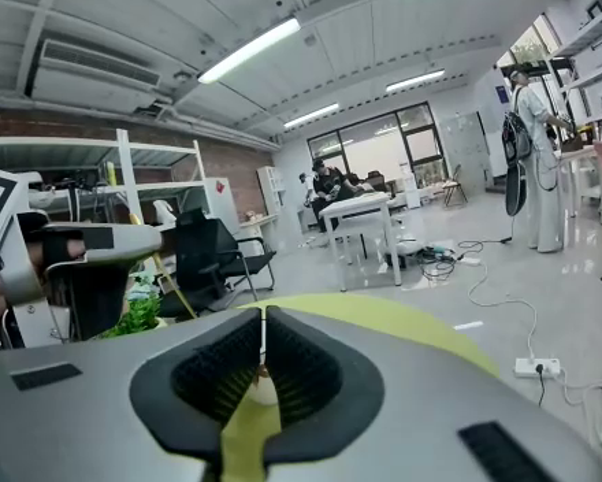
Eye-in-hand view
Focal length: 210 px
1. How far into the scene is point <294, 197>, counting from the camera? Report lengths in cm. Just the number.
567.5
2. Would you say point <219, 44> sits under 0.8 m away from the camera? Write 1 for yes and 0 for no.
0
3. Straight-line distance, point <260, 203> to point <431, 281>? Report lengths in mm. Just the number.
4328
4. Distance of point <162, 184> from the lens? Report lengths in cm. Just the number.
185.4
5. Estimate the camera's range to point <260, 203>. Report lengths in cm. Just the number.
527.3
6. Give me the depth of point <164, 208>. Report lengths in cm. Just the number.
196.7
